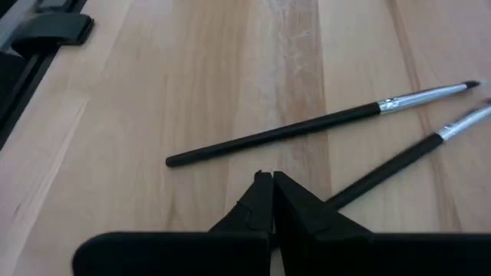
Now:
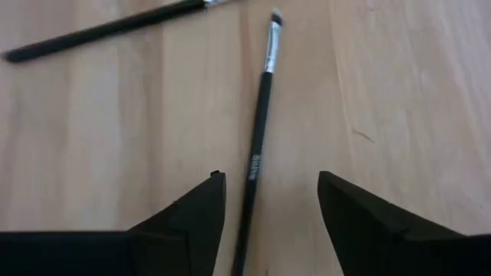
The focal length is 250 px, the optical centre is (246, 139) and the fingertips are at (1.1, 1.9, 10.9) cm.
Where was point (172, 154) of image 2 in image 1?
out of view
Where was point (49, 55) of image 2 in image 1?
[207, 160]
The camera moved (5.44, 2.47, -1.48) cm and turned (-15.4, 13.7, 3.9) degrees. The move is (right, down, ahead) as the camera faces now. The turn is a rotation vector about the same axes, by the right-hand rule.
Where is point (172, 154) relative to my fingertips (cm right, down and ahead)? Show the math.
Match in image 1: out of view, so can't triangulate
Depth ≈ 12.3 cm
Right of the camera = (x - centre x) * depth / focal length = (172 - 246) * 12.3 / 250 = -3.6 cm
Down from the camera = (y - centre y) * depth / focal length = (154 - 139) * 12.3 / 250 = 0.7 cm
From the fingertips = (right, down, depth) - fingertips = (-3.6, 0.7, 12.3) - (1.1, 1.9, 10.9) = (-4.7, -1.2, 1.4) cm
Between the fingers? no
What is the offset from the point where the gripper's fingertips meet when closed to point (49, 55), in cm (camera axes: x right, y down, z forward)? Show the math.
Match in image 1: (207, 160)
Lens distortion: small
Without the rotation = (207, 160) rotated by (15.4, -13.7, -3.9) degrees = (140, 96)
Disparity in x = 140 - 49 = 91 px
Pixels from centre = 140 - 246 = -106 px
Depth = (focal length * move right - pixels from centre * move ahead) / disparity = (250 * 5.44 - (-106) * (-1.48)) / 91 = (1360 - 156.88) / 91 = 1203.12 / 91 = 13.2 cm
Right of the camera ≈ -10.6 cm
Down from the camera ≈ -4.5 cm
From the fingertips = (right, down, depth) - fingertips = (-10.6, -4.5, 13.2) - (1.1, 1.9, 10.9) = (-11.7, -6.4, 2.3) cm
Between the fingers? no
